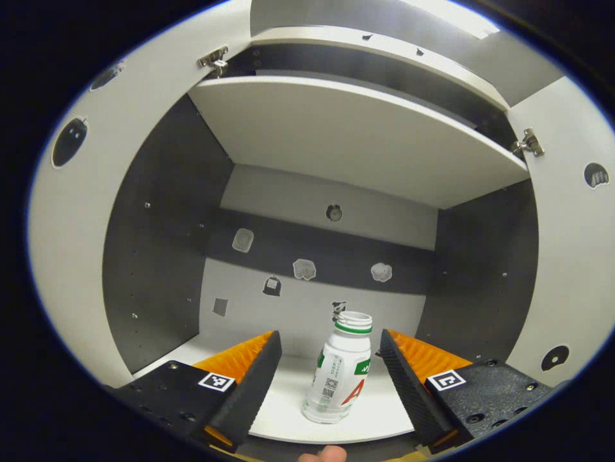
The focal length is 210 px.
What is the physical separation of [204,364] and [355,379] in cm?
15.9

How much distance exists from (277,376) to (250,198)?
0.402m

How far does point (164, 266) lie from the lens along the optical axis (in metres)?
0.246

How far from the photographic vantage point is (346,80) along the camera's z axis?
0.876 feet

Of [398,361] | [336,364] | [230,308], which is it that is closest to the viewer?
[398,361]

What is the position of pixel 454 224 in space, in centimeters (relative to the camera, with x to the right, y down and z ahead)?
(30.7, -1.8, 35.1)

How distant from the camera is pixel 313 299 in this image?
1.282 ft

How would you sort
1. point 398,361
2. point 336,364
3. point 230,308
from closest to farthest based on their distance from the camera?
1. point 398,361
2. point 336,364
3. point 230,308

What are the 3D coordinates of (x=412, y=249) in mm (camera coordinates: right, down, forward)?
(231, 46, 407)

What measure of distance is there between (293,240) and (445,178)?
0.312m

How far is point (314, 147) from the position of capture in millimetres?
300

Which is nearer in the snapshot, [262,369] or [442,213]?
[262,369]

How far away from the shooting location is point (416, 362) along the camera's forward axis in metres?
0.080

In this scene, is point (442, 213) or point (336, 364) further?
point (442, 213)

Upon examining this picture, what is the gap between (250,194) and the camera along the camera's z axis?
16.40 inches

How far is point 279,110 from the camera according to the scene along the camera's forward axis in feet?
0.709

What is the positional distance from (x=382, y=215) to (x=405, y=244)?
3.49 inches

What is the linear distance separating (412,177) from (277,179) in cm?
26.8

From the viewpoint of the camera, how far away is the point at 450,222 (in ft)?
1.205

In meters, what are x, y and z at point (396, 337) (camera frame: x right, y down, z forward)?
(0.061, 0.087, 0.118)

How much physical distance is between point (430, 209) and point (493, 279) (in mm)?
255

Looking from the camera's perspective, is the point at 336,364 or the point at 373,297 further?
the point at 373,297

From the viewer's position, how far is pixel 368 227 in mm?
414
